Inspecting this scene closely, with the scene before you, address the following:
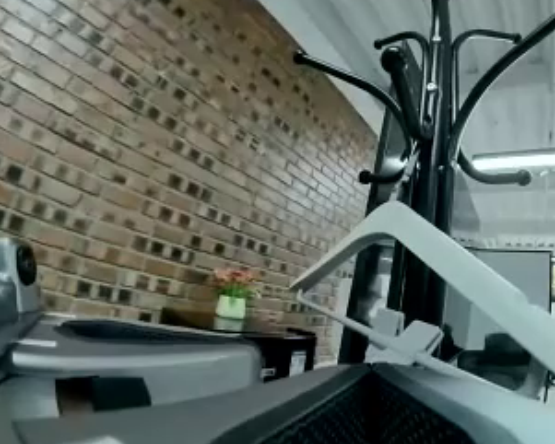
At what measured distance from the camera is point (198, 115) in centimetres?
107.4

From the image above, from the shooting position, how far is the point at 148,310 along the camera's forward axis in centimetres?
94.8

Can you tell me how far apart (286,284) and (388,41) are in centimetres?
113.7

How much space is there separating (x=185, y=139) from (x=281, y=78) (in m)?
0.596

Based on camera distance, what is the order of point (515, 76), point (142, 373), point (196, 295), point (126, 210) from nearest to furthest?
point (142, 373), point (126, 210), point (196, 295), point (515, 76)

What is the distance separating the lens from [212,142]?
1.119 m

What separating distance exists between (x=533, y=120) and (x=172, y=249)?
259.9cm

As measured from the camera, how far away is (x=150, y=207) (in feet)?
3.182

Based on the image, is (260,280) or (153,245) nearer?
(153,245)

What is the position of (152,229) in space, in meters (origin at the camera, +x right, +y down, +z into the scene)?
(-0.426, 0.023, 0.974)

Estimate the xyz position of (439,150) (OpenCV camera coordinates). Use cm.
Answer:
(16.2, -7.7, 24.8)

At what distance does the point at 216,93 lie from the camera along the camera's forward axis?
1116 mm

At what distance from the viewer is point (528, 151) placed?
1459 mm

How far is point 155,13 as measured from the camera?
36.22 inches

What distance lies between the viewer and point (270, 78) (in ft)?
4.208

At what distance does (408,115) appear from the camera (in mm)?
218

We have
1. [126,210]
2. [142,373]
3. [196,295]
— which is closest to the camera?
[142,373]

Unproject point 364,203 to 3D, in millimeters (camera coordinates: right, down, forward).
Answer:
(574, -129, 1817)

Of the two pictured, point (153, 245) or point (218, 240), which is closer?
point (153, 245)

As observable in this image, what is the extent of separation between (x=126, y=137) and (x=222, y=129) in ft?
1.216

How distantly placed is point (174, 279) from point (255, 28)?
1.134 metres

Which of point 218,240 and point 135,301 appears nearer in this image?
point 135,301

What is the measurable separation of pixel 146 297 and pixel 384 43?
0.997 meters
